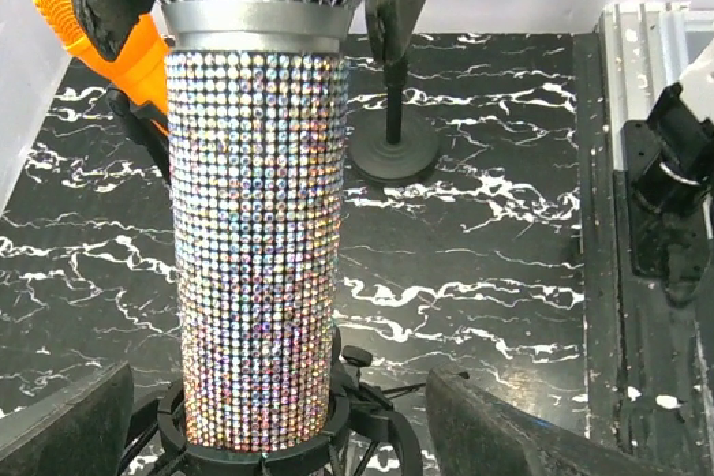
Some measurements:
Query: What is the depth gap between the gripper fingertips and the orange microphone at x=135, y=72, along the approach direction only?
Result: 202 mm ahead.
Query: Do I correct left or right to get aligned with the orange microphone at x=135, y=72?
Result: My answer: left.
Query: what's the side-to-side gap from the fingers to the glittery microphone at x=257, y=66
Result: Around 4 mm left.
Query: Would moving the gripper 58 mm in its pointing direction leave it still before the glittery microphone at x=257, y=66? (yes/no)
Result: No
